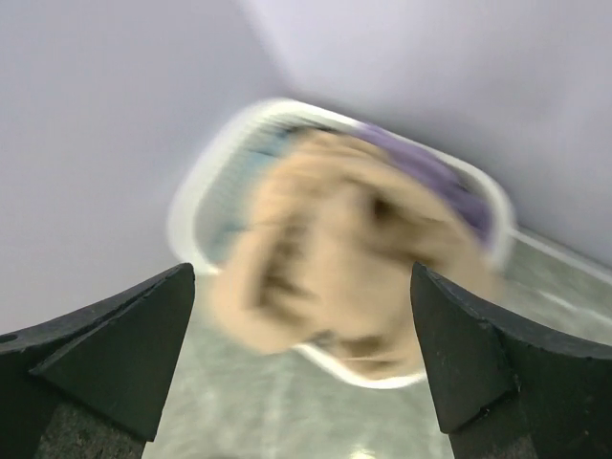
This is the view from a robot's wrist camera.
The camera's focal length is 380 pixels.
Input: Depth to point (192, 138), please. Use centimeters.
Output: Somewhere near 46.0 cm.
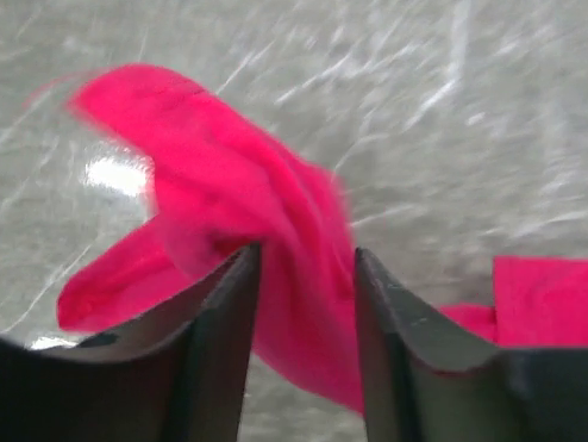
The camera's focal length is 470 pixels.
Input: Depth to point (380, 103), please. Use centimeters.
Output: Somewhere near 43.1 cm.
